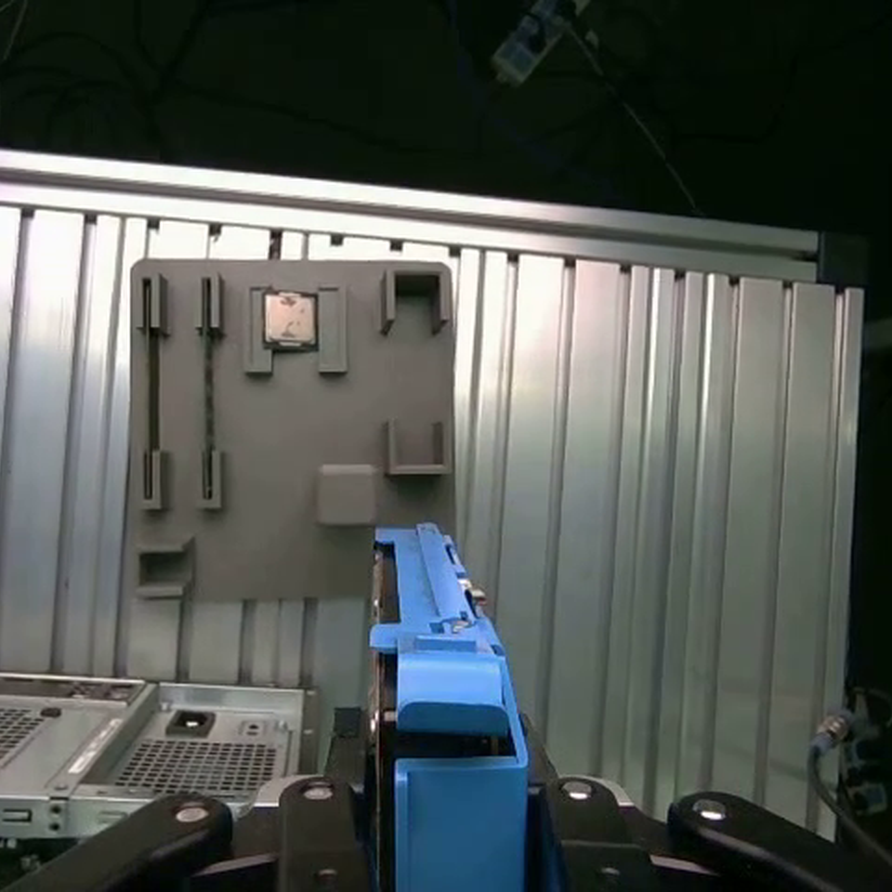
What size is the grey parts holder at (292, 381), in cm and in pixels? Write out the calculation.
Real size ≈ 21.7 cm
Edge pixels: (289, 596), (292, 262)
Apparent size = √((292 - 289)² + (596 - 262)²) = 334 px
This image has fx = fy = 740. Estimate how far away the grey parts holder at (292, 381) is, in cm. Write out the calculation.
Distance from the camera = focal length × real size / apparent size = 740 × 21.7 / 334 = 48.1 cm
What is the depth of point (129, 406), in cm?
47.4
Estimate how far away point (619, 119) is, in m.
1.40
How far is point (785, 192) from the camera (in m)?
1.44
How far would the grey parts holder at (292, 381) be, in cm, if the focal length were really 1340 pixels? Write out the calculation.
Distance from the camera = focal length × real size / apparent size = 1340 × 21.7 / 334 = 87.1 cm
